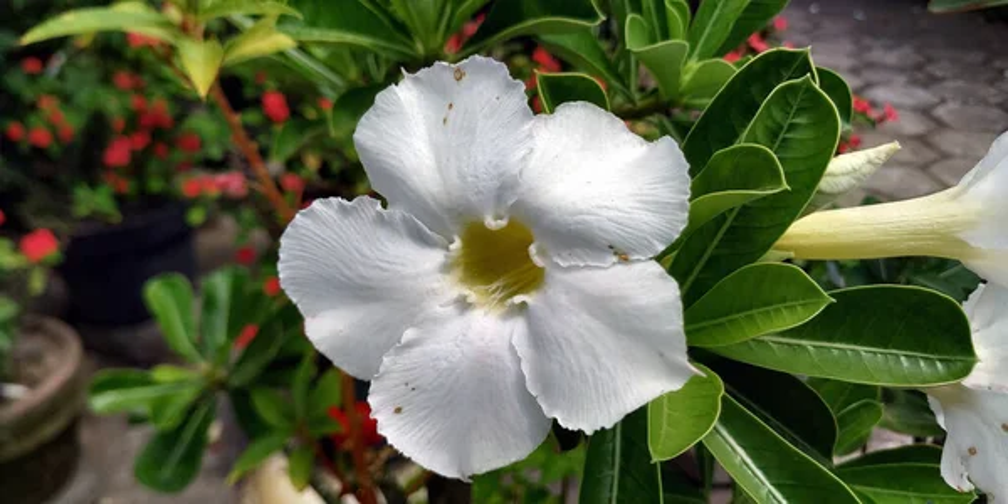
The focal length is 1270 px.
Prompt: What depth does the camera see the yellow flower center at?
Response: Its depth is about 24.5cm.

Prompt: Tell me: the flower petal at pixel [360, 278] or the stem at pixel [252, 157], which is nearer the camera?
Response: The flower petal is nearer the lens.

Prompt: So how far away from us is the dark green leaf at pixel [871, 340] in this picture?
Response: It's 24.7cm away.

